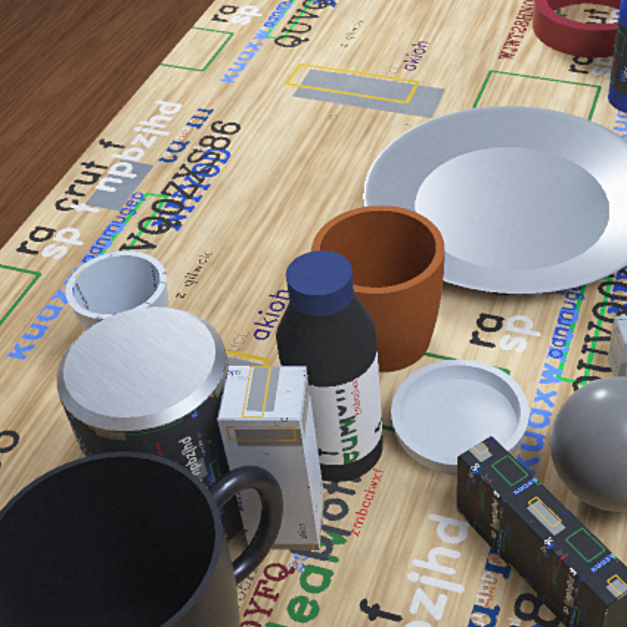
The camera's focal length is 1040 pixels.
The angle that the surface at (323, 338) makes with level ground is 67°.
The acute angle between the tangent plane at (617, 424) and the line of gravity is 66°.
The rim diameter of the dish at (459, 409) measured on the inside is 65 mm.
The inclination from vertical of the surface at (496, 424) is 90°.
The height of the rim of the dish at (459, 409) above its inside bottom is 10 mm.
